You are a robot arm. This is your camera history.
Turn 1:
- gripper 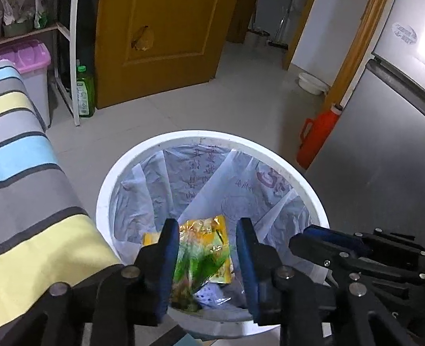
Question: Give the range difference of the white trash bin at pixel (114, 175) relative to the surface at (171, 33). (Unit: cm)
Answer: around -81.6 cm

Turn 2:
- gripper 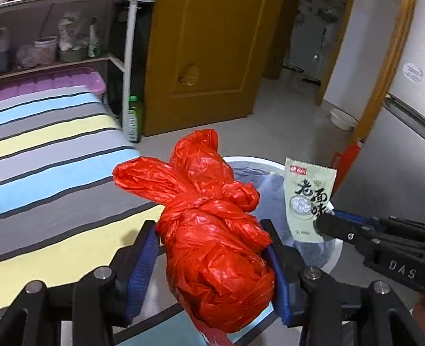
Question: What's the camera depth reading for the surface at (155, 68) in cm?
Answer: around 103.0 cm

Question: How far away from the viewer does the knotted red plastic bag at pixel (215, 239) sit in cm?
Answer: around 9.2 cm

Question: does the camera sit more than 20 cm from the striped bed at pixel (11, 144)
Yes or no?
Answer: yes

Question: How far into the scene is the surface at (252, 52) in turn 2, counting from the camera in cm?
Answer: around 133.0 cm

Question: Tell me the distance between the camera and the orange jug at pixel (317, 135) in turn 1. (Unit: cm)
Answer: around 97.0 cm

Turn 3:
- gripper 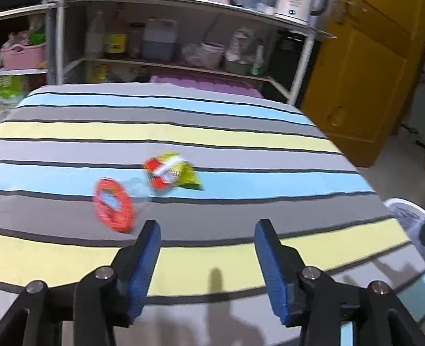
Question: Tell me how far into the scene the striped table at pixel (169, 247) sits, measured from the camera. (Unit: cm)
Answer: around 19.4 cm

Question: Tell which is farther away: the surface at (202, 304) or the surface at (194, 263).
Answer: the surface at (194, 263)

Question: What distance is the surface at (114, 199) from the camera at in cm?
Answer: around 18.3 cm

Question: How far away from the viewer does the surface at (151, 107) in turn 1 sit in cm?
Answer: around 116.8 cm

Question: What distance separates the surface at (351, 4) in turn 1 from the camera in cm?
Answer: around 150.0 cm

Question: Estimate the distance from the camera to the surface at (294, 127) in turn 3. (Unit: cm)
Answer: around 44.2 cm

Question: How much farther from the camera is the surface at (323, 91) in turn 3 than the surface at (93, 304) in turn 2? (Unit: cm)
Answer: 102.0 cm

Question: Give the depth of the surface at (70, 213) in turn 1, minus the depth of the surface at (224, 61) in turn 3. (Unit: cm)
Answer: -100.9 cm

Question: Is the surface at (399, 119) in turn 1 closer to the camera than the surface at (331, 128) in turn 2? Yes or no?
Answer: yes

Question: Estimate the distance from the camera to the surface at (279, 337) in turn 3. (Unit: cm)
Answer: around 14.6 cm

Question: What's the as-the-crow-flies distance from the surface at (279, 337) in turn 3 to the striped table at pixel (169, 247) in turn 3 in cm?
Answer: around 11.5 cm

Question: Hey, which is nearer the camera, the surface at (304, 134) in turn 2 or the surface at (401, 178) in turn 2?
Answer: the surface at (401, 178) in turn 2

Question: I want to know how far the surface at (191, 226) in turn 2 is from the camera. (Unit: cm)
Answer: around 9.6 cm

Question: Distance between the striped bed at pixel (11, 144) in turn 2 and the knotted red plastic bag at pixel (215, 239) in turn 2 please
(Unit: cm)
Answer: around 33.1 cm

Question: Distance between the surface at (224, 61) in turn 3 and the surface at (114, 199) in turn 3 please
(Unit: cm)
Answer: around 114.3 cm

